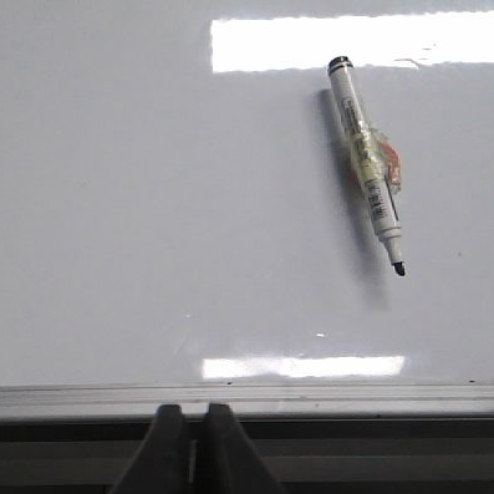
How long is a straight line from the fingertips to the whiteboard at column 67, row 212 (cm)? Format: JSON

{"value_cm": 26.6}

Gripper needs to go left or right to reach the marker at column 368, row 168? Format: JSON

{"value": "right"}

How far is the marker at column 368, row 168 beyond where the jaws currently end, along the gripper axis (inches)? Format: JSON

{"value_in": 9.8}

